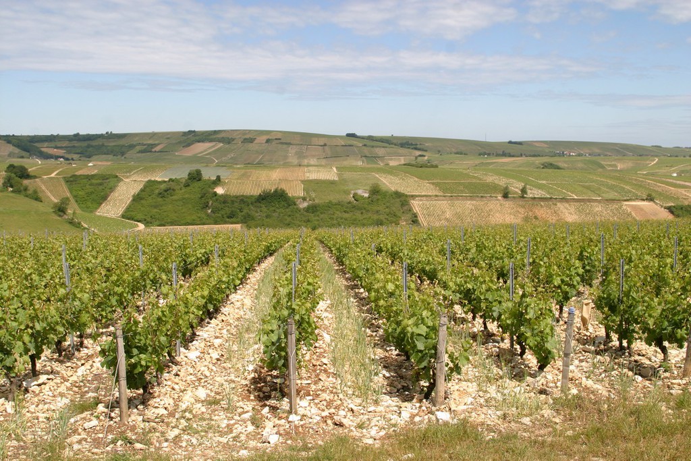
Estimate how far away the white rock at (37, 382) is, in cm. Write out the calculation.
Edges: (23, 386), (52, 376)
Actual size ≈ 41.9 cm
Size in the image = √((52 - 23)² + (386 - 376)²) = 31 px
Focal length ≈ 550 px
Distance = focal length · actual size / size in the image = 550 · 41.9 / 31 = 743.4 cm
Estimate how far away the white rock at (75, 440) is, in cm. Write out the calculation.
Edges: (67, 442), (85, 435)
Actual size ≈ 20.6 cm
Size in the image = √((85 - 67)² + (442 - 435)²) = 19 px
Distance = focal length · actual size / size in the image = 550 · 20.6 / 19 = 596.3 cm
